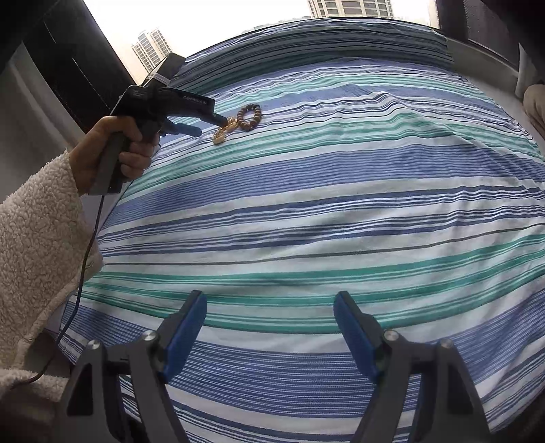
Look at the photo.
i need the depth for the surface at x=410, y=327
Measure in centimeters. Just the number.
11.5
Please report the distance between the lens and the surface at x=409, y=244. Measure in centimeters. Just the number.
14.6
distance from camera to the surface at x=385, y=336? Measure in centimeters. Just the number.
7.0
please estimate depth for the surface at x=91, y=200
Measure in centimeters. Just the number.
28.6
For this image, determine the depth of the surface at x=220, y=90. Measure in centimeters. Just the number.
47.7
